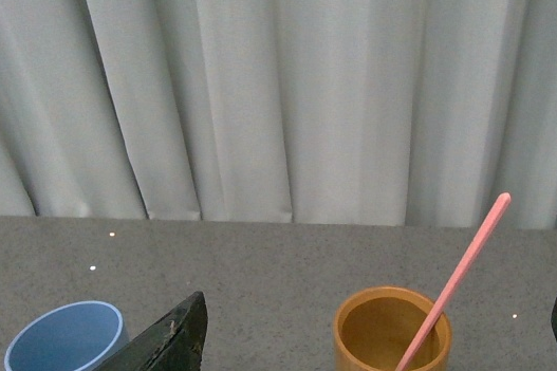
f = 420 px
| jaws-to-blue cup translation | 24 cm to the left, 21 cm down and 17 cm forward |
